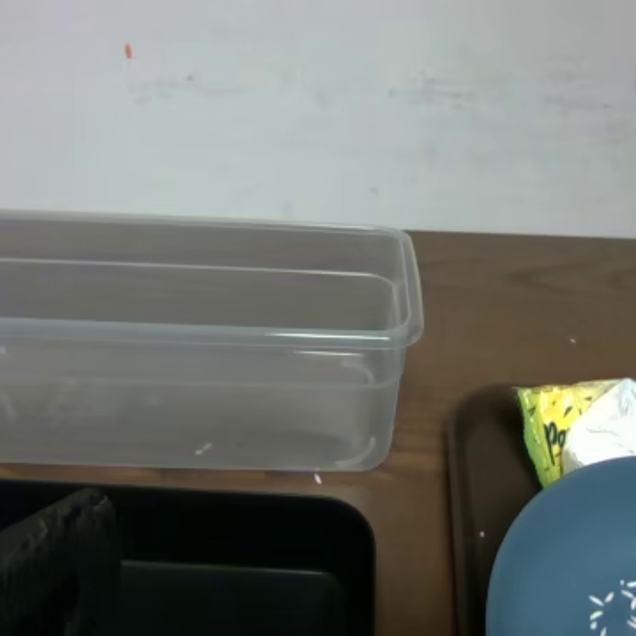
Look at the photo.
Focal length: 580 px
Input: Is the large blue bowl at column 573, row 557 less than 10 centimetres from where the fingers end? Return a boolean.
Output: False
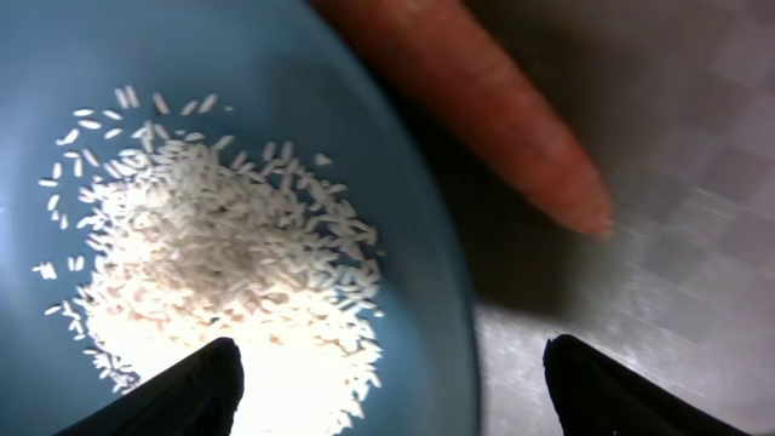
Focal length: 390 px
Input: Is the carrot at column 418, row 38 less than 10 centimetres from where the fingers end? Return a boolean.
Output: True
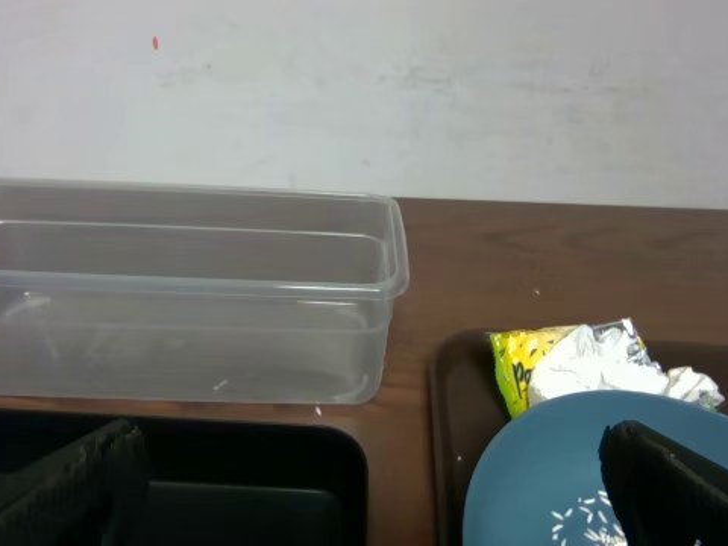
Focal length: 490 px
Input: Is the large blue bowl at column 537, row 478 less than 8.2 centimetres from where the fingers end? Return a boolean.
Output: False
